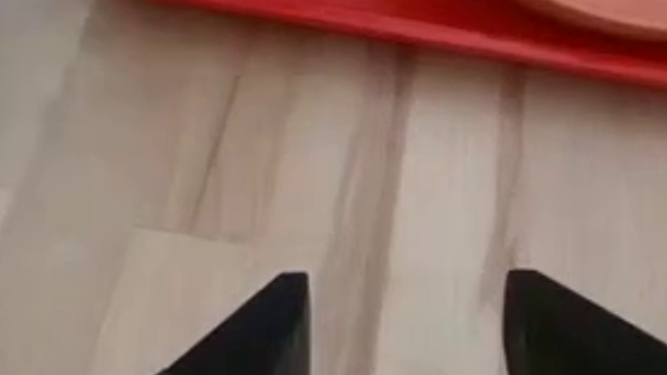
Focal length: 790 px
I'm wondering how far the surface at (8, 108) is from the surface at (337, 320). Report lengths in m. About 0.151 m
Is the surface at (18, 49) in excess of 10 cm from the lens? Yep
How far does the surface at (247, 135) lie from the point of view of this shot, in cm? About 30.7 cm
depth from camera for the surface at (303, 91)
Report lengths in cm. About 31.8 cm
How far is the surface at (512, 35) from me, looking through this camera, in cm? About 33.8 cm
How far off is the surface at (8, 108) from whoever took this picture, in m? About 0.303 m
